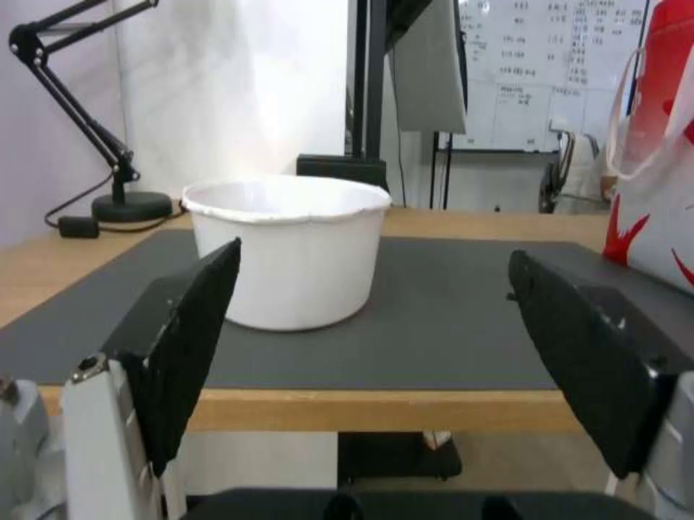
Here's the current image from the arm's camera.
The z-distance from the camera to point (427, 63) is 185.5 cm.
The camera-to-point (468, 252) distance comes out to 60.4 cm.
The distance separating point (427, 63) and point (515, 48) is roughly 141.7 cm.
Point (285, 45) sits 82.7 cm from the camera.
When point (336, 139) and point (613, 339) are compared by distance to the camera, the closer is point (613, 339).
